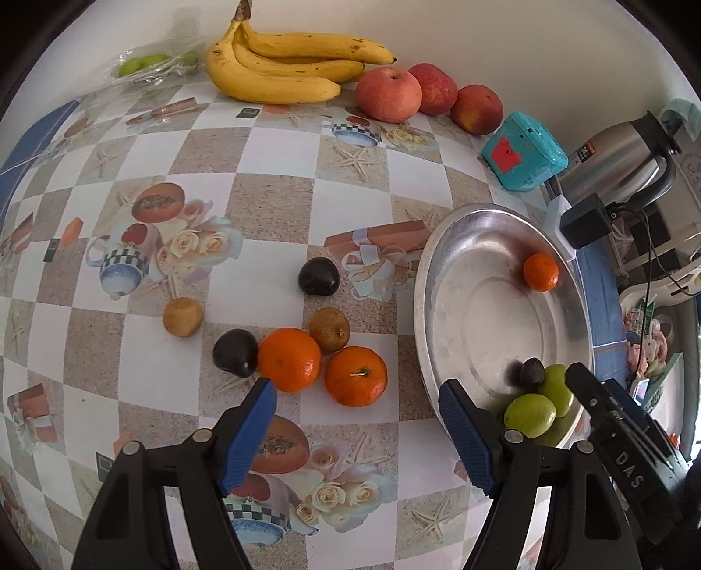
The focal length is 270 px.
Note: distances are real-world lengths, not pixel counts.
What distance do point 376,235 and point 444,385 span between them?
134 millimetres

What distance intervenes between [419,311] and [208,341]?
0.442 ft

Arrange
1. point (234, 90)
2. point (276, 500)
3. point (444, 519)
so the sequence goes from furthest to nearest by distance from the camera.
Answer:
point (234, 90), point (444, 519), point (276, 500)

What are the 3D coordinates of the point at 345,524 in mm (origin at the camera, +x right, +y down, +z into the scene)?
(-6, 149, 143)

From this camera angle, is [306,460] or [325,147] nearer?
[306,460]

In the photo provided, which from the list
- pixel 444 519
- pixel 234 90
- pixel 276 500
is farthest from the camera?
pixel 234 90

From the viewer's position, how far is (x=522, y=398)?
18.4 centimetres

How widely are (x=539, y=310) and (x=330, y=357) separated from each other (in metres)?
0.229

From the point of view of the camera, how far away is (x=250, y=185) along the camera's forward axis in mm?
187

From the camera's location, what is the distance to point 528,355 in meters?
0.220

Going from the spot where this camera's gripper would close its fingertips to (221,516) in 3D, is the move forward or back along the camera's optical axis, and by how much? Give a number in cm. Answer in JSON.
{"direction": "back", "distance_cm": 8.9}

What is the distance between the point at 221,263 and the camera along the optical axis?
0.553 feet

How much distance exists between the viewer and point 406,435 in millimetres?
172

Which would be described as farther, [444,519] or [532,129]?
[532,129]

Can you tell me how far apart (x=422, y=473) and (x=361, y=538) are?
68 millimetres

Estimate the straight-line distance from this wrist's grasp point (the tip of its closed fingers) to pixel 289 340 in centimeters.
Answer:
4.0

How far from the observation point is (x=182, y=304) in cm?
13.7

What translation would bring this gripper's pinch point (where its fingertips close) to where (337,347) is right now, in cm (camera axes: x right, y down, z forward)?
(-1.0, -1.2, 2.7)

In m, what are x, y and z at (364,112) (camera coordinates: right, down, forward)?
(0.010, -0.225, 0.250)

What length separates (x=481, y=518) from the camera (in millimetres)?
164

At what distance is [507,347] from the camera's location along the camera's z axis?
8.47 inches

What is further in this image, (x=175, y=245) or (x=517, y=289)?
(x=517, y=289)

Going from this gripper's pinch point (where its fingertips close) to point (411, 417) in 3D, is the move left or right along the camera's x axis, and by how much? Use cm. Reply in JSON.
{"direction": "right", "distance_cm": 4.0}

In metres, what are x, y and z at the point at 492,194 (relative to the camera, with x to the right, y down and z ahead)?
(0.161, -0.133, 0.266)

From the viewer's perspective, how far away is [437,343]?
0.638 ft

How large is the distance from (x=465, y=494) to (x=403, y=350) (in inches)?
5.35

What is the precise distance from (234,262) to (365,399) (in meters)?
0.124
